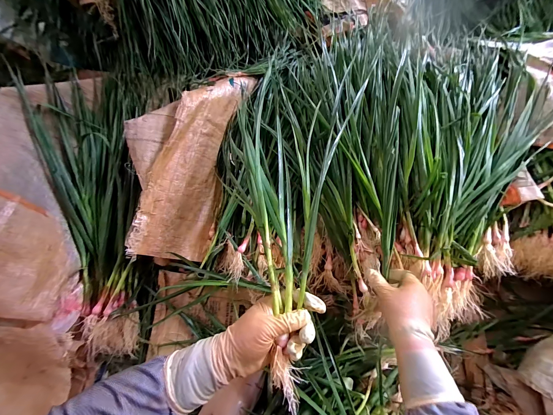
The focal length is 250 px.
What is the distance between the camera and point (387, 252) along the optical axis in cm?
42.6

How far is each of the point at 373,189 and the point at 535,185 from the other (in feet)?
1.05

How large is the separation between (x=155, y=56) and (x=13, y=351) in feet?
2.19

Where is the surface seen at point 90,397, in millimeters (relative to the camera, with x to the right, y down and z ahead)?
(-190, 194, 257)

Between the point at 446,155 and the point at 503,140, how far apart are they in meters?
0.16

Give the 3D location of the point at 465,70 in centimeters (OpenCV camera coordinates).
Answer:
(40.5, -29.5, 54.1)

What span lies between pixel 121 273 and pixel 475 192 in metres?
0.71

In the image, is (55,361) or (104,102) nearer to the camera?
(55,361)

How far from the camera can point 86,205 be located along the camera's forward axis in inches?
22.42

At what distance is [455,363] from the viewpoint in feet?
1.68

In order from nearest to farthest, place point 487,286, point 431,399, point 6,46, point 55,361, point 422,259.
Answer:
point 431,399, point 422,259, point 55,361, point 487,286, point 6,46

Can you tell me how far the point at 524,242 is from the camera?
0.50 meters

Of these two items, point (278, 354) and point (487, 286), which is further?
point (487, 286)

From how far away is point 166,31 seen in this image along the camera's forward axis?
1.890ft

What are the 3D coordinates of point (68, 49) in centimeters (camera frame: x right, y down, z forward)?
(-60.4, -45.8, 73.0)

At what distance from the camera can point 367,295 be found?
43.0 cm

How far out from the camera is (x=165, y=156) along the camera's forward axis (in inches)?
20.25

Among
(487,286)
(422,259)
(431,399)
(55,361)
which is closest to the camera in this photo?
(431,399)

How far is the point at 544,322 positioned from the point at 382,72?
65.3 cm

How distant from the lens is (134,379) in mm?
272

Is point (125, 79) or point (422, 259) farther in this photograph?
point (125, 79)

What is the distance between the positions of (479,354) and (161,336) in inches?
26.14

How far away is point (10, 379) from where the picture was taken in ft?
1.63
